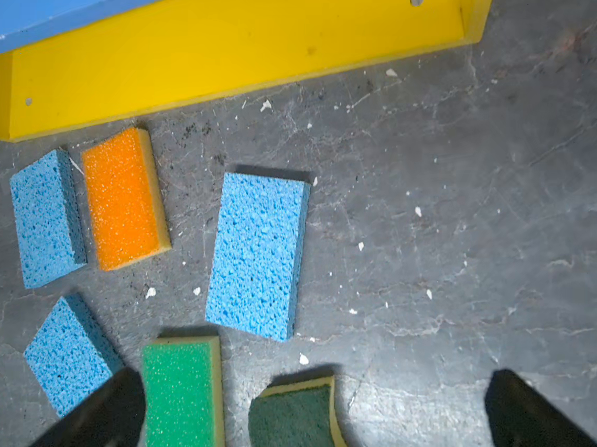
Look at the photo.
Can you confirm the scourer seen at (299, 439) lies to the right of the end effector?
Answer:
No.
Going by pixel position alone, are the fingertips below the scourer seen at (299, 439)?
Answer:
No.
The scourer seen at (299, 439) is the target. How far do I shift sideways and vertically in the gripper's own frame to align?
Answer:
To center the scourer seen at (299, 439) on the tool axis, the gripper moves 0.4 in to the left and 7.1 in down.
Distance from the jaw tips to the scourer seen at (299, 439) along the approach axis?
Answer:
Counting only the direction the gripper points, the scourer seen at (299, 439) is ahead of the jaw tips by 3.4 in.
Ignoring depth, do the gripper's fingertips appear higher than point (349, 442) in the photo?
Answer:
Yes.
